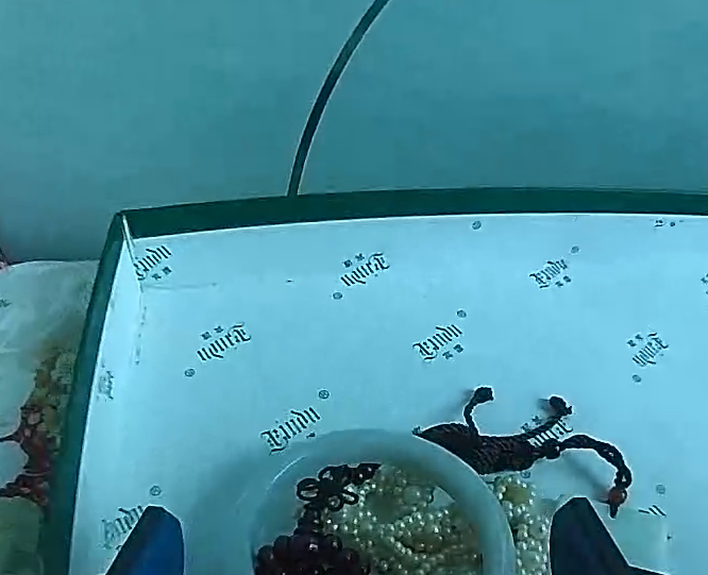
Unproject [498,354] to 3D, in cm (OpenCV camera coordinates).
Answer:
(4.8, 2.2, 21.5)

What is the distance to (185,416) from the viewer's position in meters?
0.193

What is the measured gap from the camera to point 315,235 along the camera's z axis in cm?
22.7

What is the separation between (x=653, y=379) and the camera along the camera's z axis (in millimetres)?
208

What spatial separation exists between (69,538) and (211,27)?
179 mm

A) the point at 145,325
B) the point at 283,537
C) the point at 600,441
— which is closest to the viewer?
the point at 283,537

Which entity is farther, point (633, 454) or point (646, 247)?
point (646, 247)

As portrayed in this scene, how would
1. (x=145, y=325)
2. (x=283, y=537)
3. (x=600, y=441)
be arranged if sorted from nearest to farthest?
(x=283, y=537)
(x=600, y=441)
(x=145, y=325)

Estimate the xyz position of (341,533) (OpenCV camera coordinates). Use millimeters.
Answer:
(-3, 59, 151)

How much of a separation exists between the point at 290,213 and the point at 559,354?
0.104 metres

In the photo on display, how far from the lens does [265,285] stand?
0.231 m

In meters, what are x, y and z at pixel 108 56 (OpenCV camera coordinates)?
(-0.094, -0.091, 0.229)

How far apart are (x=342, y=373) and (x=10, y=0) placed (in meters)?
0.190

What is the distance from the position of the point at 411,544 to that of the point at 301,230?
116 millimetres

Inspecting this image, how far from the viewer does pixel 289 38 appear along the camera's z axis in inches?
9.00

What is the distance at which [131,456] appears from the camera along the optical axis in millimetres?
180

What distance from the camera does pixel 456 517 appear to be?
0.154m

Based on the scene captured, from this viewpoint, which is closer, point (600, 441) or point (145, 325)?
point (600, 441)

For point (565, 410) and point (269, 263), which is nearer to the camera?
point (565, 410)

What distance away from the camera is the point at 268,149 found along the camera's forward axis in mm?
261

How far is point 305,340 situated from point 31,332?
0.336 ft

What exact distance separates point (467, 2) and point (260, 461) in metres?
0.171

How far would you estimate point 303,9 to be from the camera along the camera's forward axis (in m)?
0.221
